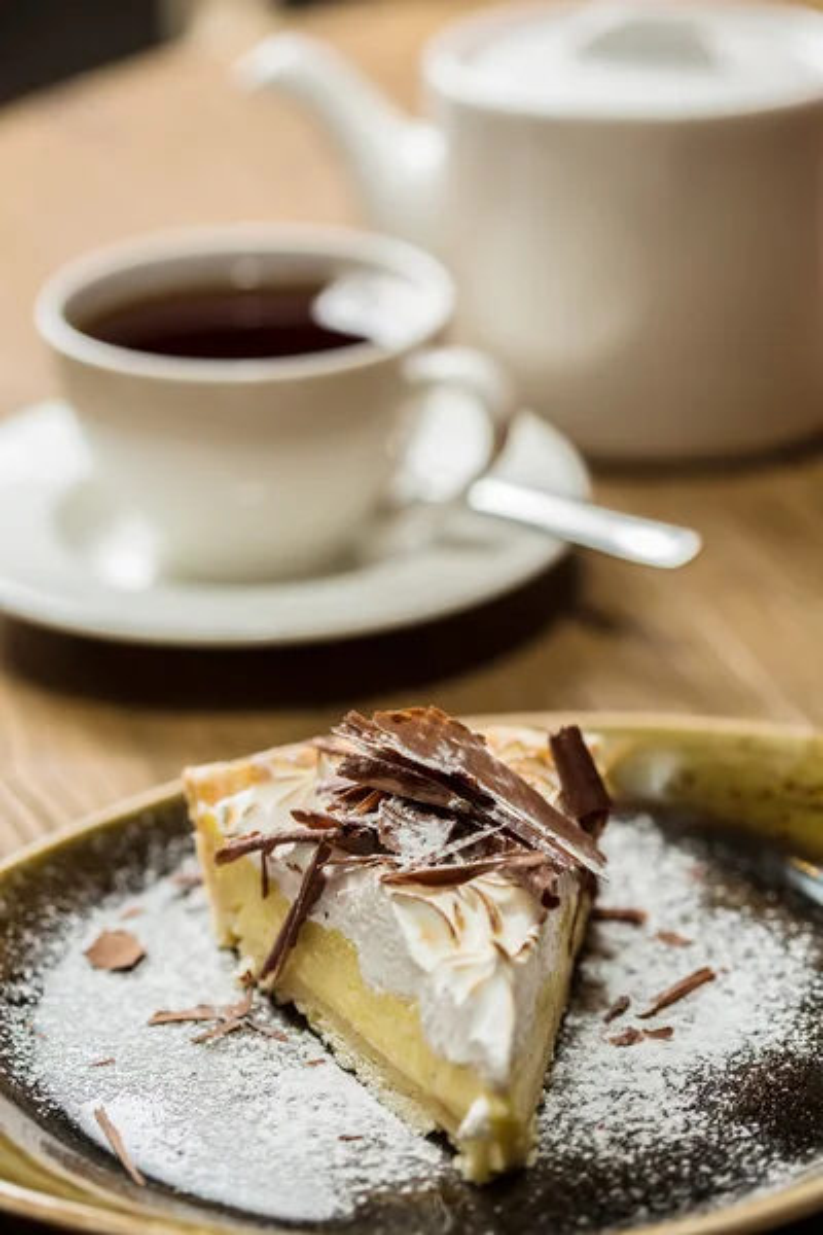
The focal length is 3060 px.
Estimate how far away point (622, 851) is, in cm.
61.0
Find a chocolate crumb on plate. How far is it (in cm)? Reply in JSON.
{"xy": [677, 991], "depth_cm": 56.3}
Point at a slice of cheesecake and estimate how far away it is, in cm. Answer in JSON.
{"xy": [416, 906], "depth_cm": 53.9}
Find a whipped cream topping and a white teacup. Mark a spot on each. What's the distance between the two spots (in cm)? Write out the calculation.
Whipped cream topping: at (426, 925), depth ≈ 53.7 cm
White teacup: at (266, 414), depth ≈ 69.1 cm
Gap across the image ≈ 10.6 cm
Depth gap = 69.1 − 53.7 = 15.4 cm
Distance = √(gap across the image² + depth gap²) = √(10.6² + 15.4²) = 18.7 cm
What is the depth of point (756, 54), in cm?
81.0
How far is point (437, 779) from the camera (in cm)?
56.2
